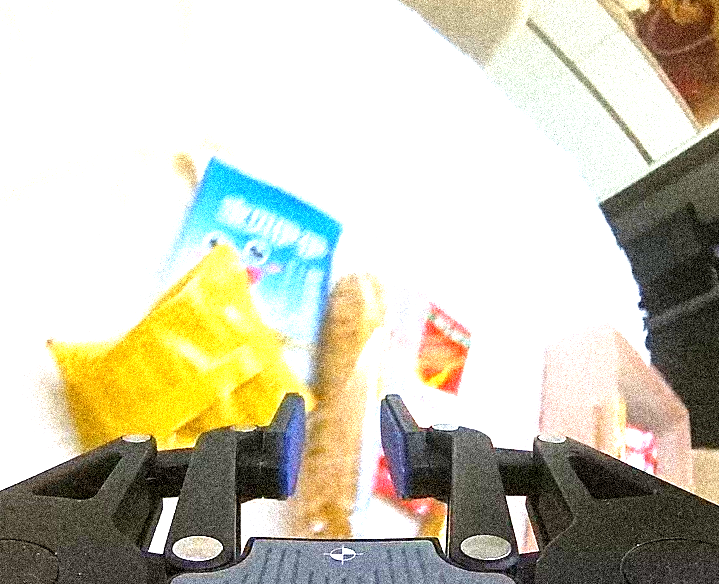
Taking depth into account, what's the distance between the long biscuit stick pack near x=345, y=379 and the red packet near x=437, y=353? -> approx. 0.097 meters
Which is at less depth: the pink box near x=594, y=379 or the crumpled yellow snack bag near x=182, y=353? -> the crumpled yellow snack bag
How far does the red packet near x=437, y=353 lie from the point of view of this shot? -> approx. 0.309 meters
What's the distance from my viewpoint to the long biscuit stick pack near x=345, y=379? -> approx. 0.230 meters
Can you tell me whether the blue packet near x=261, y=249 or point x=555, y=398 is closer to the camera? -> the blue packet near x=261, y=249
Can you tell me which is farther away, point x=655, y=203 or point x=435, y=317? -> point x=655, y=203
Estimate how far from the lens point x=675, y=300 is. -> approx. 2.045 meters
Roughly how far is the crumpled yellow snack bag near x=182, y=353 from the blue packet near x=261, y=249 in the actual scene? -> approx. 0.086 meters
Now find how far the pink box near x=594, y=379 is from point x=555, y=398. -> approx. 0.036 meters
